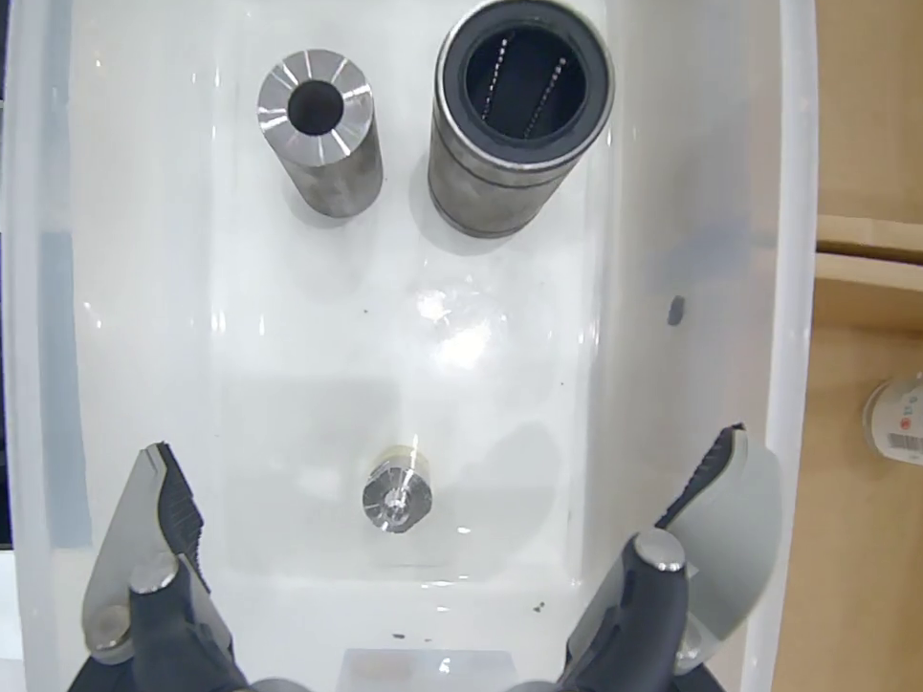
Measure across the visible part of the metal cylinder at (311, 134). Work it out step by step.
Real span ~ 3.6 cm
Endpoints: (268, 141), (375, 126)
Apparent span = sqrt((375 - 268)**2 + (141 - 126)**2) = 108 px
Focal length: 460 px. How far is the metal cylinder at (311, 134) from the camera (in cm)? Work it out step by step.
Depth = focal length * real span / apparent span = 460 * 3.6 / 108 = 15.3 cm
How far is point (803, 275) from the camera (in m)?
0.107
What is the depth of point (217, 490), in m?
0.211
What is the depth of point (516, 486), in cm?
21.2
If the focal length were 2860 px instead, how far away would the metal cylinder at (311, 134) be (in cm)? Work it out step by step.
Depth = focal length * real span / apparent span = 2860 * 3.6 / 108 = 95.3 cm
